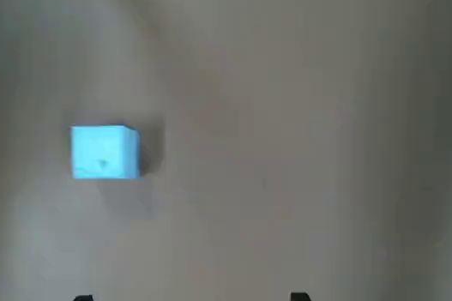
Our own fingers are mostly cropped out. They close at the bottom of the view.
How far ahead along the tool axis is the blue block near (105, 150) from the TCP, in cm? It's 22.8 cm.
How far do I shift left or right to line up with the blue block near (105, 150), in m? Estimate: 0.115 m left.
